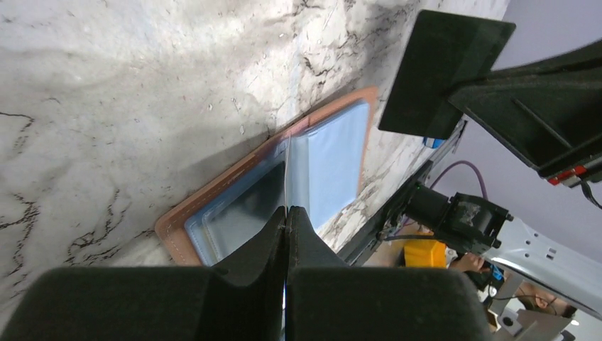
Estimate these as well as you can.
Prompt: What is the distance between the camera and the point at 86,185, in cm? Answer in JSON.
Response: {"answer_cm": 10.1}

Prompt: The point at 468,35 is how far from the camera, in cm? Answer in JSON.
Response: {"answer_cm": 16.8}

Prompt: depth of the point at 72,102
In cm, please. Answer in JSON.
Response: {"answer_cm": 8.7}

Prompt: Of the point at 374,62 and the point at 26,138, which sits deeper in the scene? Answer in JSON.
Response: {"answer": "point at 374,62"}

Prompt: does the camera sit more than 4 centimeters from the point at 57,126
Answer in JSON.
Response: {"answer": true}

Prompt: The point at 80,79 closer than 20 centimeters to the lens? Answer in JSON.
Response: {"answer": true}

